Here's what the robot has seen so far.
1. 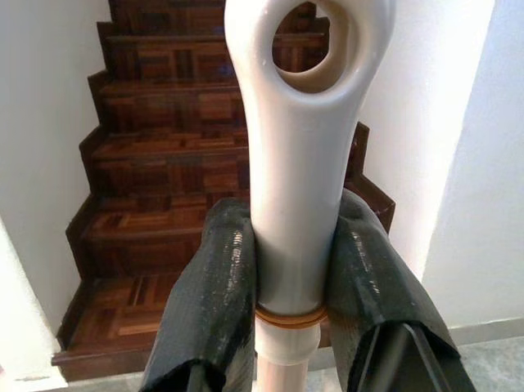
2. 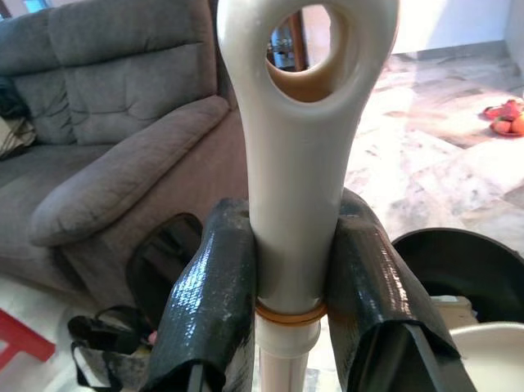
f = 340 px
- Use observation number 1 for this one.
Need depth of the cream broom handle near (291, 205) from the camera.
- 0.070 m
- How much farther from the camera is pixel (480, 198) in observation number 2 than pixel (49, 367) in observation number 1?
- 0.397 m
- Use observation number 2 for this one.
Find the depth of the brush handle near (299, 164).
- 0.064 m
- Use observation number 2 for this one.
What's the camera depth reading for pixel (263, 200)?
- 0.071 m
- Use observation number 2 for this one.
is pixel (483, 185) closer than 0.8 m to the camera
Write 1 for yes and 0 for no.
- 0
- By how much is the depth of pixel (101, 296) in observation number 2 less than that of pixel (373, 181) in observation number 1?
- 0.159 m
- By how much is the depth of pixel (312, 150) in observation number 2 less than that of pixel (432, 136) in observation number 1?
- 0.690 m
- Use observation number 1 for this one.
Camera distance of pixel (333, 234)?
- 0.079 m
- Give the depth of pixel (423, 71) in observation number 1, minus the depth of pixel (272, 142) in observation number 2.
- 0.698 m
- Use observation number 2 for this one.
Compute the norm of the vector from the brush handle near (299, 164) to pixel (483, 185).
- 1.434 m
